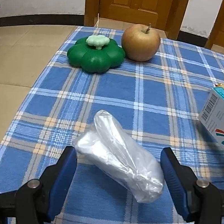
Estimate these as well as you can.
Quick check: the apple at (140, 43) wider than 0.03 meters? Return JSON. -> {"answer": true}
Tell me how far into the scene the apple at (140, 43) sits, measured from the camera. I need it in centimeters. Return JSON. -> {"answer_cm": 26.9}
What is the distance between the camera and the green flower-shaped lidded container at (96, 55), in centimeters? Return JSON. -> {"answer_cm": 25.7}
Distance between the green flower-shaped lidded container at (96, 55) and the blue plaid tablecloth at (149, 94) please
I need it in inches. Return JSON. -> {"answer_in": 4.0}
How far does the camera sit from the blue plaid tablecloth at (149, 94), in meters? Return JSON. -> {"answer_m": 0.249}
